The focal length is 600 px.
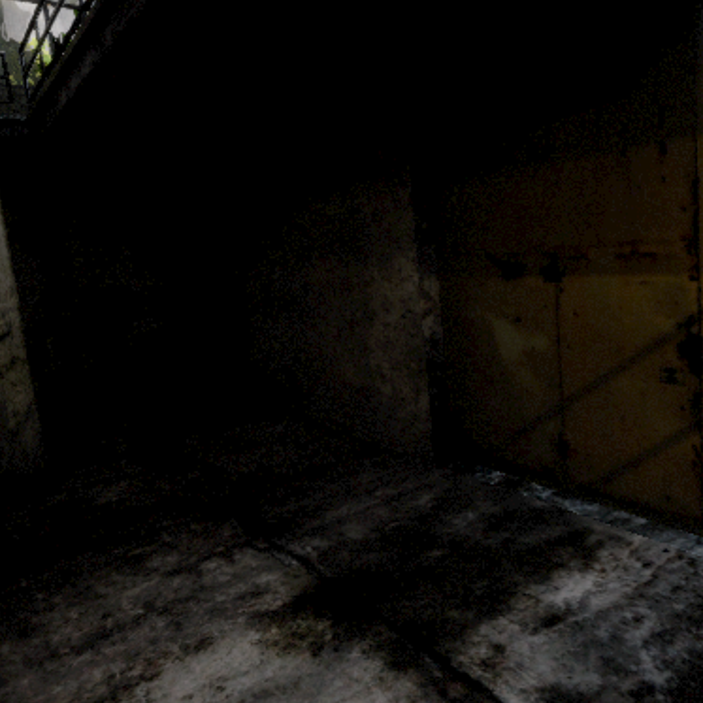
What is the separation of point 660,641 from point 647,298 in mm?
2255

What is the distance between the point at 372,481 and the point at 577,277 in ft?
9.02

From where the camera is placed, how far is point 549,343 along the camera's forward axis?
16.4ft

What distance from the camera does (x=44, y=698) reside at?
11.6 ft

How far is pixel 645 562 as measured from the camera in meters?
3.87

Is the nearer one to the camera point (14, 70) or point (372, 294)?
point (372, 294)

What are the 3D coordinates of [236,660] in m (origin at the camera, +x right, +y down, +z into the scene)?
(-0.62, 1.73, 3.58)

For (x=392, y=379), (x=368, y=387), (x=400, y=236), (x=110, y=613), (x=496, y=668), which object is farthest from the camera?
(x=368, y=387)

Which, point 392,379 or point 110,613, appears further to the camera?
point 392,379

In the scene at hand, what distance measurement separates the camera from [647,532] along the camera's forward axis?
4.23 metres

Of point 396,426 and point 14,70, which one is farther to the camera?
point 14,70

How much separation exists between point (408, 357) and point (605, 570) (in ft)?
9.59

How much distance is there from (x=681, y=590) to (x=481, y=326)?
9.29 ft

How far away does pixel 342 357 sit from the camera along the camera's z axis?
7300 millimetres

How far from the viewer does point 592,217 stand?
174 inches

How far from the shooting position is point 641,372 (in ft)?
14.1

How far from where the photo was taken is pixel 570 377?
192 inches

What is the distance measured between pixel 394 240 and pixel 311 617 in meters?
3.58

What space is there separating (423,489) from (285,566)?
5.10 feet

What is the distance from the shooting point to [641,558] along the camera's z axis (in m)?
3.92

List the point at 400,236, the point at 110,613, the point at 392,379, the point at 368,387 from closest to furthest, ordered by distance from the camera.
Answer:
the point at 110,613
the point at 400,236
the point at 392,379
the point at 368,387

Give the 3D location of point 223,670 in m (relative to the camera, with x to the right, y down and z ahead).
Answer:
(-0.67, 1.75, 3.52)

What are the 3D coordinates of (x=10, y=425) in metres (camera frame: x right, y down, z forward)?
(-3.60, 0.77, 7.07)
